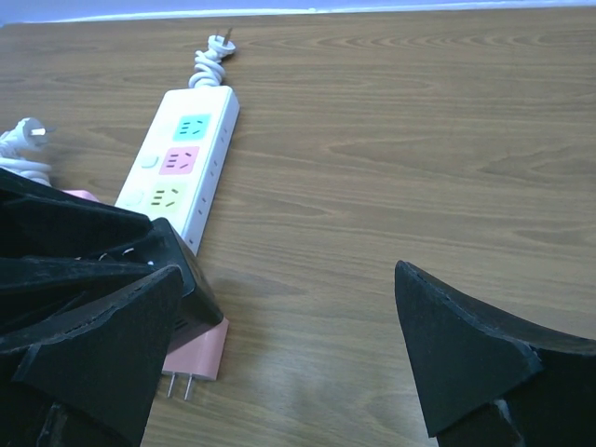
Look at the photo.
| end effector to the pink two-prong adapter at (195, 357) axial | 0.8 cm. |
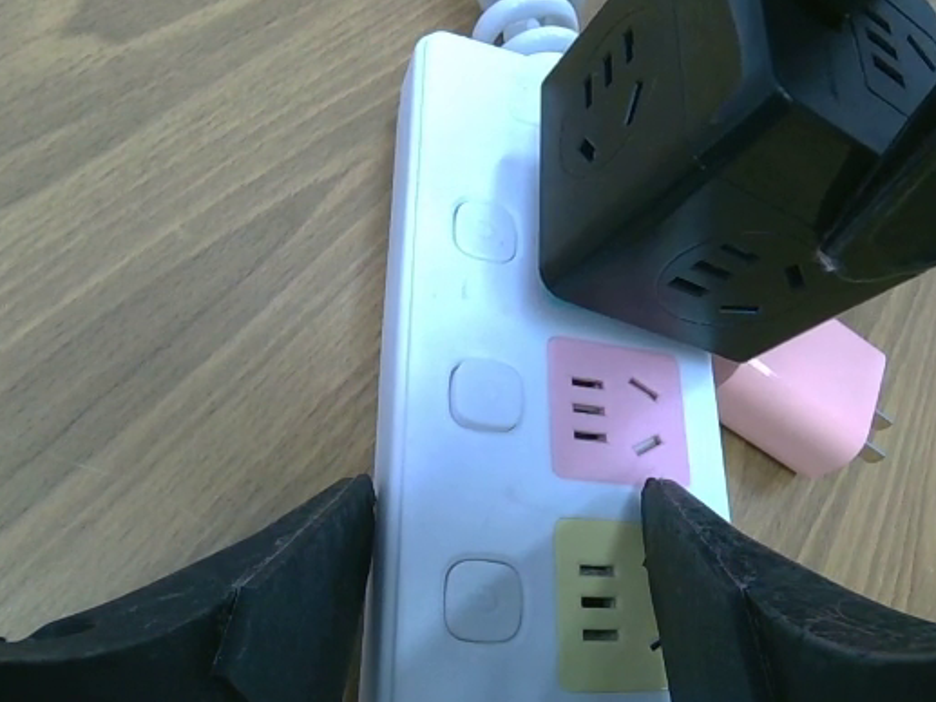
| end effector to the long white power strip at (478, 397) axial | 1.4 cm. |
